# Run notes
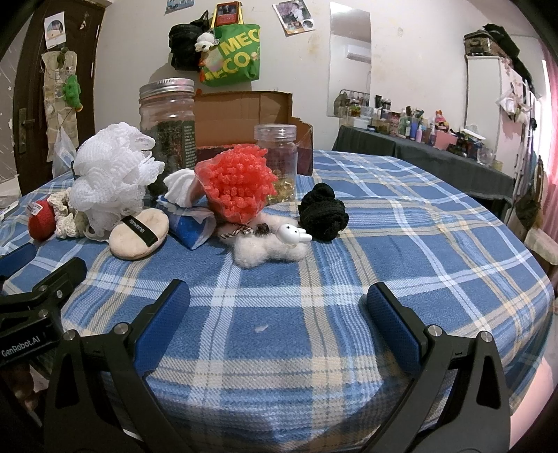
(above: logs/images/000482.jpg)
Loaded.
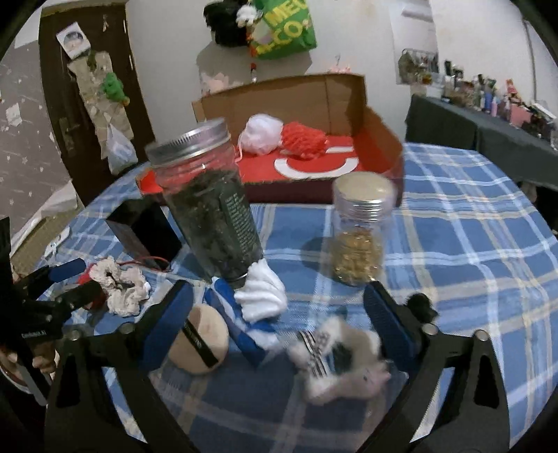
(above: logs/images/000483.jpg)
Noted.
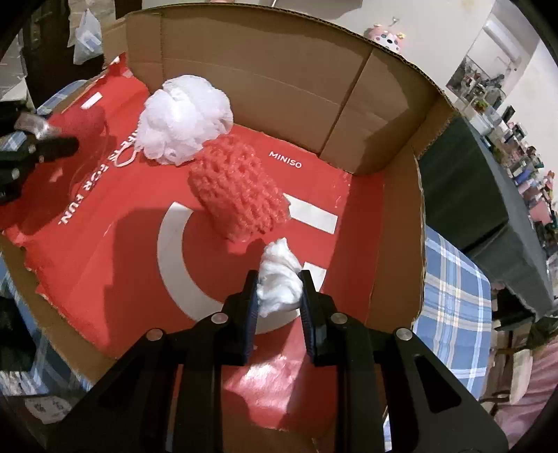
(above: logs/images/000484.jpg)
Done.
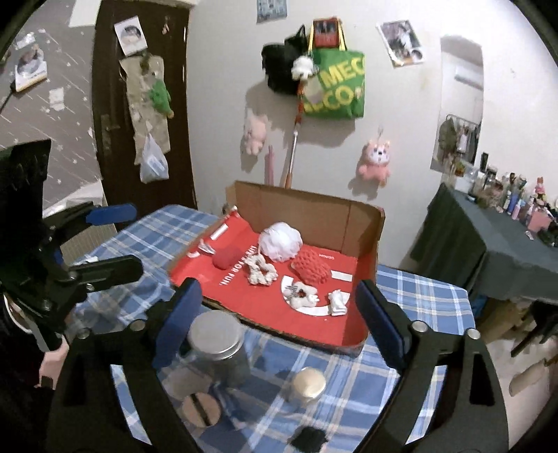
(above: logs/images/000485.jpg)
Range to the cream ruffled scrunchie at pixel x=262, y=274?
roughly 43.0 cm
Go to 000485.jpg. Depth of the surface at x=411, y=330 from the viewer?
roughly 6.5 cm
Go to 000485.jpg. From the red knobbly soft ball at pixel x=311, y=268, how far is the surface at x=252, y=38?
roughly 143.4 cm
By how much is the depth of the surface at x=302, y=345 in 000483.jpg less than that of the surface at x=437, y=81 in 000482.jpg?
94.2 cm
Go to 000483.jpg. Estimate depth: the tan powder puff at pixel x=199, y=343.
roughly 12.3 cm
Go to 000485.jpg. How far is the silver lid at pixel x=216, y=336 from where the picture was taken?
roughly 19.0 cm
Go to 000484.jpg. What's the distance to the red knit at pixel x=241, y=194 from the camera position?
roughly 13.3 cm
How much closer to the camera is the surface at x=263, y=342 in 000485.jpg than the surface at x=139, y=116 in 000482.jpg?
84.8 cm
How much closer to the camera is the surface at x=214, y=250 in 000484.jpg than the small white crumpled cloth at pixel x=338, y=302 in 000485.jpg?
19.0 cm
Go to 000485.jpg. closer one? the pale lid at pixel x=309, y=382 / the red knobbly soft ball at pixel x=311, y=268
the pale lid
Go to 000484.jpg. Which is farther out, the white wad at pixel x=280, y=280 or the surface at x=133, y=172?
the surface at x=133, y=172
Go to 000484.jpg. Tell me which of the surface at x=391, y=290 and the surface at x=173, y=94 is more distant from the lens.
the surface at x=173, y=94
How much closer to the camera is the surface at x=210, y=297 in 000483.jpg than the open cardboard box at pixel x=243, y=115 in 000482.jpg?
32.6 cm
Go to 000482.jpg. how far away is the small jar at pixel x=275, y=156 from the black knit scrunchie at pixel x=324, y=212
roughly 7.6 cm
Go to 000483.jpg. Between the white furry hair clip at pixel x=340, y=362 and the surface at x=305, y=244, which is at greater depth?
the surface at x=305, y=244
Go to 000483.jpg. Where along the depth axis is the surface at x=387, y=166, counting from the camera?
roughly 23.1 cm
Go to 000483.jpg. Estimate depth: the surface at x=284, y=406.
roughly 9.4 cm
